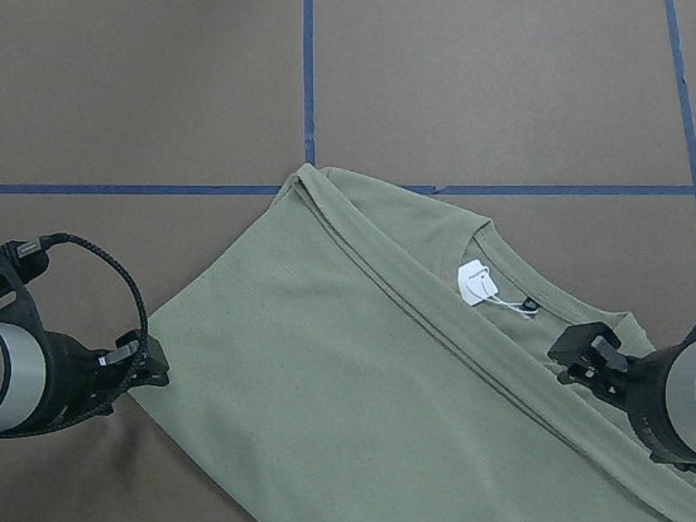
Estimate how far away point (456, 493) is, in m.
0.785
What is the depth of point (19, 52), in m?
0.950
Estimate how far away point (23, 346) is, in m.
0.593
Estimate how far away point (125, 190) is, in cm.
89.8
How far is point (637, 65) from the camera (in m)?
0.959
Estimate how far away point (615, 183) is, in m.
0.902
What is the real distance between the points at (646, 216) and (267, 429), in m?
0.437
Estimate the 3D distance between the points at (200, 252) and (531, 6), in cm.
46.1
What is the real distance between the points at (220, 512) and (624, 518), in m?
0.359
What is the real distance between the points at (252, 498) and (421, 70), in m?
0.484
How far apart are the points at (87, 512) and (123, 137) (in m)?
0.384
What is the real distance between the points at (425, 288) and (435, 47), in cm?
29.0
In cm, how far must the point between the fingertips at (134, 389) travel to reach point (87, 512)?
11.6
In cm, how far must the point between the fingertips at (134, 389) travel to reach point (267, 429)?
12.4
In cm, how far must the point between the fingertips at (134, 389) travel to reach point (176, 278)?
12.6
